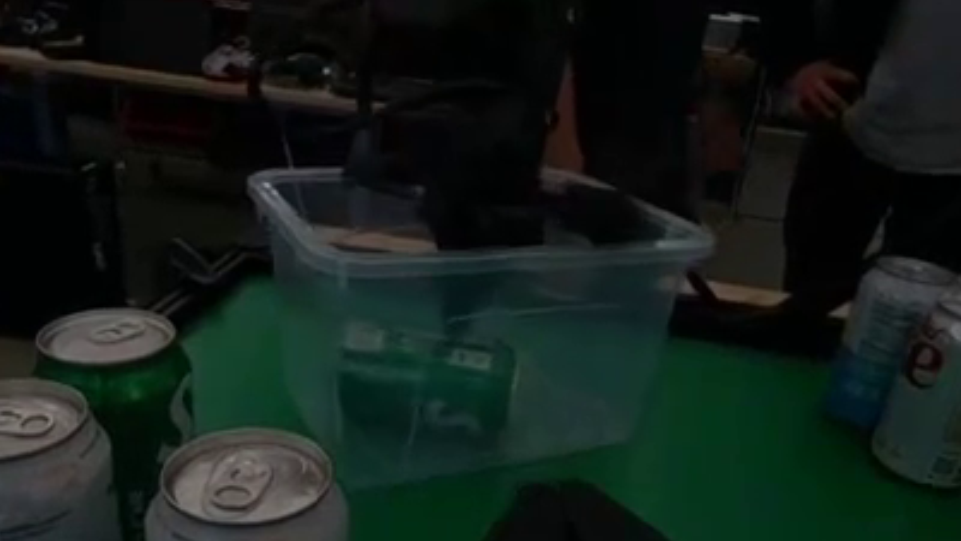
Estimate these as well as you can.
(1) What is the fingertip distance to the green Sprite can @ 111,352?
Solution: 26.5 centimetres
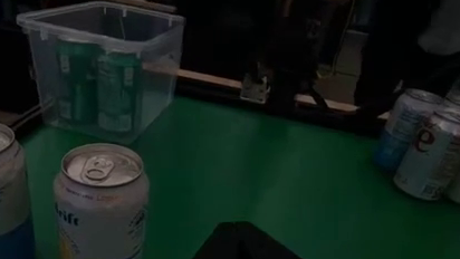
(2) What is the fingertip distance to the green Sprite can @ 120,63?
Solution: 41.5 centimetres
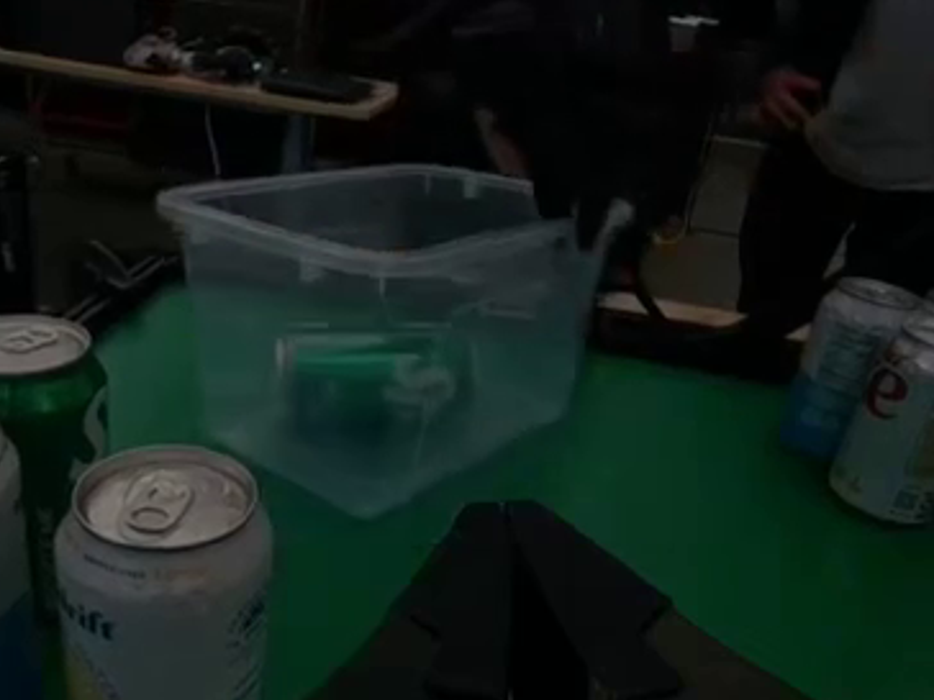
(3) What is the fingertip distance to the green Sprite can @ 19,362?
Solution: 26.4 centimetres
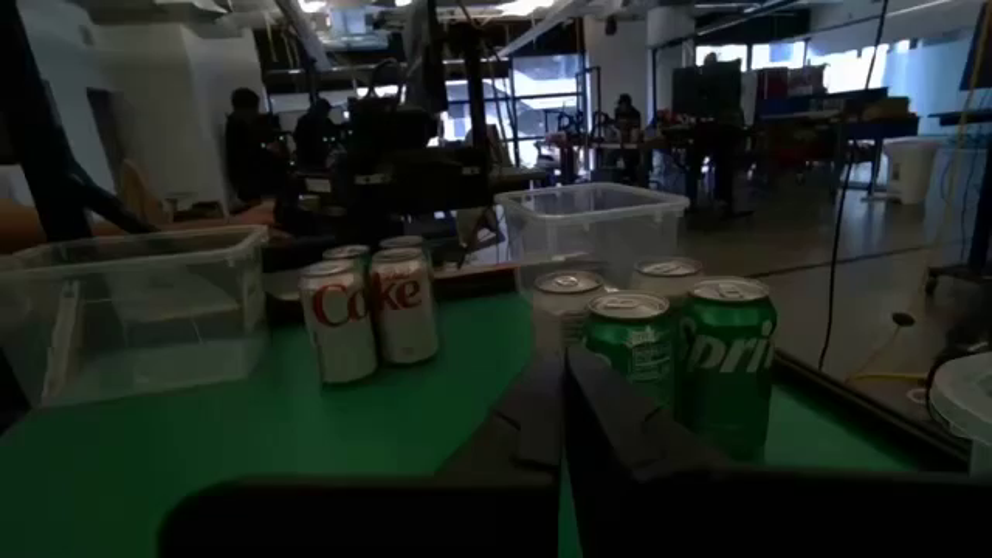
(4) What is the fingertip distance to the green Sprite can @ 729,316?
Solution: 26.2 centimetres
